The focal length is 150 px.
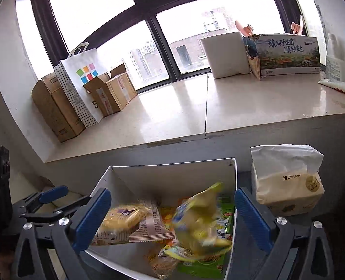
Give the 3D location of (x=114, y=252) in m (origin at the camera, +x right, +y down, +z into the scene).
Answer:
(-0.139, 0.267, 0.262)

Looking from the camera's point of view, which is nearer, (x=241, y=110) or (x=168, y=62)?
(x=241, y=110)

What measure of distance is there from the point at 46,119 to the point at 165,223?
0.906m

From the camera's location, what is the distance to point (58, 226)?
5.3 cm

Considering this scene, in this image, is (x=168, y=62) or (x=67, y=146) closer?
(x=67, y=146)

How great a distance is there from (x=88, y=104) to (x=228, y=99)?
64.8cm

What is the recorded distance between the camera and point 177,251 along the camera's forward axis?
0.161m

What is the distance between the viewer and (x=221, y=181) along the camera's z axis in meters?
0.262

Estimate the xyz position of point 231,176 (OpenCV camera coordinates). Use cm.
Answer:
(10.5, 6.5, 24.7)

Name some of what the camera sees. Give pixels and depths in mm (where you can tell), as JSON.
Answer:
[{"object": "blurred yellow-green pack", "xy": [201, 224]}, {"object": "tissue pack", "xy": [286, 180], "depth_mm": 189}]

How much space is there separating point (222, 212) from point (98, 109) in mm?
742

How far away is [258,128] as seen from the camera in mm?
259

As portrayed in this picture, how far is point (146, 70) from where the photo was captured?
0.817m

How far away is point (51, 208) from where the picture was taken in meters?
0.886

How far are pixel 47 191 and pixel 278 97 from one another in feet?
1.740

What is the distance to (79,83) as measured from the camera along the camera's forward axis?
620mm

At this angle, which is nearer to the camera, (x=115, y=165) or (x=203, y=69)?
(x=115, y=165)

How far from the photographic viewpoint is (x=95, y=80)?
1.963ft
